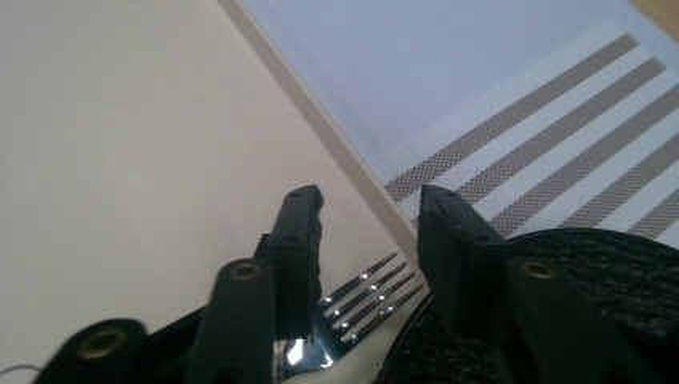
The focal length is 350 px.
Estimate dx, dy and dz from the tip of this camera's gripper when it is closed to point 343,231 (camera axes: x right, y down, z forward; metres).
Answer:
(-0.007, 0.013, 0.057)

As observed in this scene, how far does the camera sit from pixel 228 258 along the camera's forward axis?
0.529 feet

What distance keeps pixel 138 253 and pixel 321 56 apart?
0.14m

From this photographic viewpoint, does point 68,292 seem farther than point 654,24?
No

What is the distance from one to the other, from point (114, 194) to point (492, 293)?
0.17m

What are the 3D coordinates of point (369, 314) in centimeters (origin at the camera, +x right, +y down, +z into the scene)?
(1.4, 5.5, 15.7)

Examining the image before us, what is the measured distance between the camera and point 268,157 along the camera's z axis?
179mm

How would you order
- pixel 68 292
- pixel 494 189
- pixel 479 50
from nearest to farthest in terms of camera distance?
pixel 68 292 < pixel 494 189 < pixel 479 50

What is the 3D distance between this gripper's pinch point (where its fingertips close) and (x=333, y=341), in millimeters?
72

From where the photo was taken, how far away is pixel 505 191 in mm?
185

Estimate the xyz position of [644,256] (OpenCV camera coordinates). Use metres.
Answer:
(0.137, 0.029, 0.155)

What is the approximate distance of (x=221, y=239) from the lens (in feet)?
0.54

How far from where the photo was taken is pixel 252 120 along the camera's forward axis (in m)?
0.19

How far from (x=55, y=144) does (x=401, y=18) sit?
0.21 m

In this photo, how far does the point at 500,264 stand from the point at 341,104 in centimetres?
14.4

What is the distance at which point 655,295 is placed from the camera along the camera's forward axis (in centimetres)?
15.4

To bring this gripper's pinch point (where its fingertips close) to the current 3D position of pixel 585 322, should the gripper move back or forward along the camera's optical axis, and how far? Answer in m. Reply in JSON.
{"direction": "back", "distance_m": 0.057}

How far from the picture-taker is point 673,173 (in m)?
0.20

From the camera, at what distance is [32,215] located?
161mm

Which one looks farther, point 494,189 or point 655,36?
point 655,36

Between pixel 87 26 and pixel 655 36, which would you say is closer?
pixel 87 26

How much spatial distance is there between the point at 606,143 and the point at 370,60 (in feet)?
0.48

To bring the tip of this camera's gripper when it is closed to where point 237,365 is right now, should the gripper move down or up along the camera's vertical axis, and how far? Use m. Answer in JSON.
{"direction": "down", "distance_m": 0.017}

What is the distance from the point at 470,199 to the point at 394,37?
4.38 inches

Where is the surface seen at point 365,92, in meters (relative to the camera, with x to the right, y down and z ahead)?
(0.016, -0.058, 0.201)

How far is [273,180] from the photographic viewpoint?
0.17 meters

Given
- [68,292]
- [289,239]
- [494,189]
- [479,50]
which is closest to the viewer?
[289,239]
